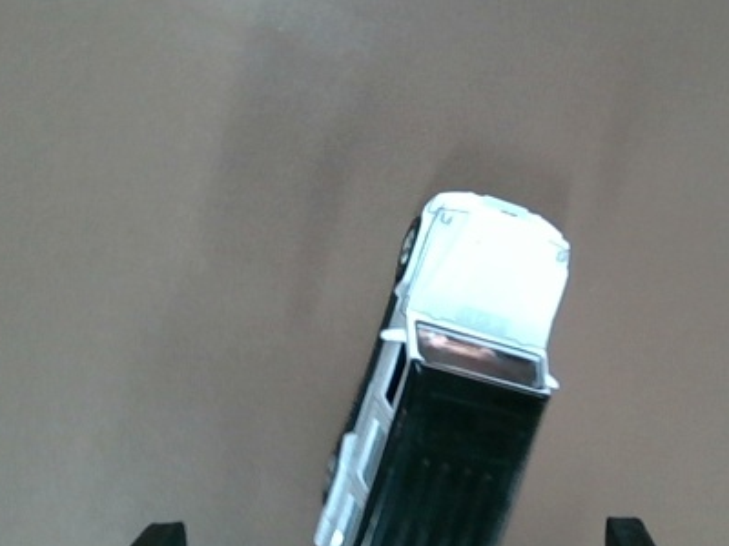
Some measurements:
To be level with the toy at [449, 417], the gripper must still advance 4 centimeters.
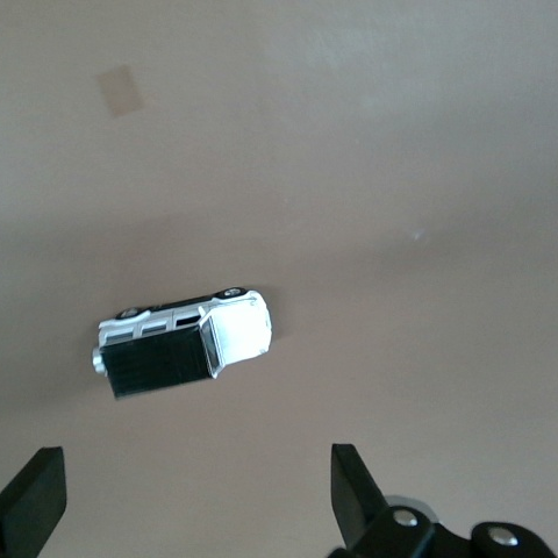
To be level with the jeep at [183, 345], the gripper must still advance 15 centimeters.
